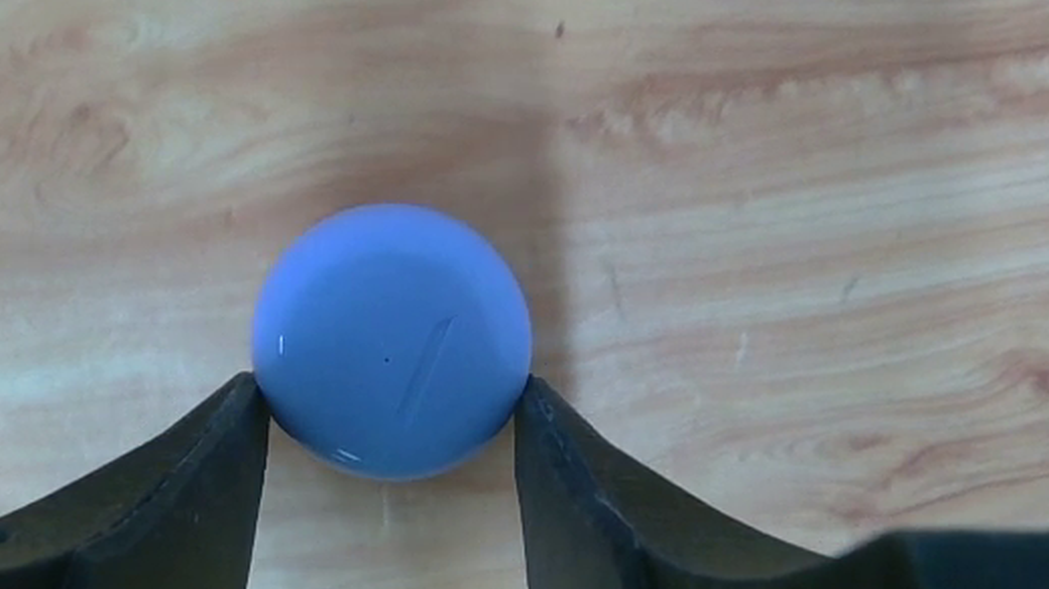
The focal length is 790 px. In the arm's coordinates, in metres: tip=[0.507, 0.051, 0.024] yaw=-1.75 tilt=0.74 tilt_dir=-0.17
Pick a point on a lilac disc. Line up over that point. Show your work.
Lilac disc: at (394, 319)
Where the gripper would land: (391, 398)
Gap right in the picture ~ 0.001 m
Gap up in the picture ~ 0.018 m
Picture right, in the arm's axes = (cos(yaw), sin(yaw)) = (cos(-1.75), sin(-1.75)) = (-0.178, -0.984)
Picture up, in the arm's axes = (-sin(yaw), cos(yaw)) = (0.984, -0.178)
Move = gap right * picture right + gap up * picture up = 0.001 * (-0.178, -0.984) + 0.018 * (0.984, -0.178) = (0.018, -0.004) m
New position = tip + move = (0.507, 0.051) + (0.018, -0.004) = (0.525, 0.047) m
Distance to move = sqrt(0.018**2 + (-0.004)**2) = 0.018 m
Lined up before moving (within 0.02 m)? 0.018 < 0.02, so yes
